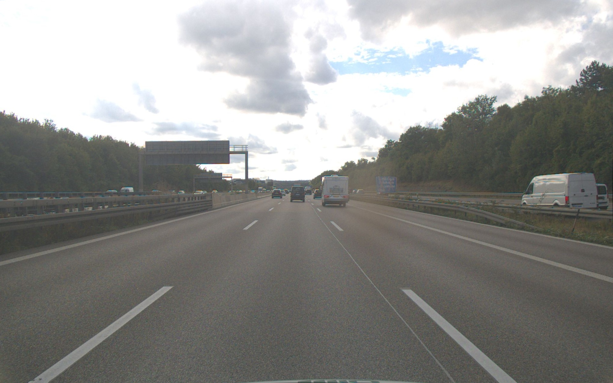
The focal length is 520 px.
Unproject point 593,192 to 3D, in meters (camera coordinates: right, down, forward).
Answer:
(16.12, 0.25, 29.51)

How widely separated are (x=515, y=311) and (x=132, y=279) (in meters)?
6.06

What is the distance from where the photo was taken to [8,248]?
39.8 ft

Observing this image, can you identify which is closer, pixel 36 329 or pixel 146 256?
pixel 36 329

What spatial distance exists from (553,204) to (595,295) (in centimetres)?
2687

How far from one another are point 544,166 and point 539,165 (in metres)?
4.56

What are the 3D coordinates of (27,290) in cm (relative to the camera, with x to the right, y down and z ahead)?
(-429, 148, 779)

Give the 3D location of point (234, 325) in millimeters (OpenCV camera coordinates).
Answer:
(-882, 1487, 5867)

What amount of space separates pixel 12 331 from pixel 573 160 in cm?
6264

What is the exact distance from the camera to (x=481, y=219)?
2701 cm

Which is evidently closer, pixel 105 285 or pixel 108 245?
pixel 105 285

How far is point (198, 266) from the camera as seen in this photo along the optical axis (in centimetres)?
1043

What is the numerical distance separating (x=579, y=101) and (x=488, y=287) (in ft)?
223

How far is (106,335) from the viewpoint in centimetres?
538

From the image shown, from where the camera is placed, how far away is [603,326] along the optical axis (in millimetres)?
5904

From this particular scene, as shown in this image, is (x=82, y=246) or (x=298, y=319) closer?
(x=298, y=319)

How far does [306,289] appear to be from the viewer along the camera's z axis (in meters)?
7.99

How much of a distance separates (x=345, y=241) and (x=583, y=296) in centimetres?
862

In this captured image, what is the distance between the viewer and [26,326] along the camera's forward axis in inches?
223

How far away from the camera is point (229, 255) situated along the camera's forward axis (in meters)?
11.9

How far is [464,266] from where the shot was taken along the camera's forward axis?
10614 mm

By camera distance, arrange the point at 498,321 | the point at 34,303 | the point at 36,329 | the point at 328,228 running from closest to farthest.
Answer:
the point at 36,329 < the point at 498,321 < the point at 34,303 < the point at 328,228

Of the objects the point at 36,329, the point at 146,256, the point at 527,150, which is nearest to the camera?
the point at 36,329
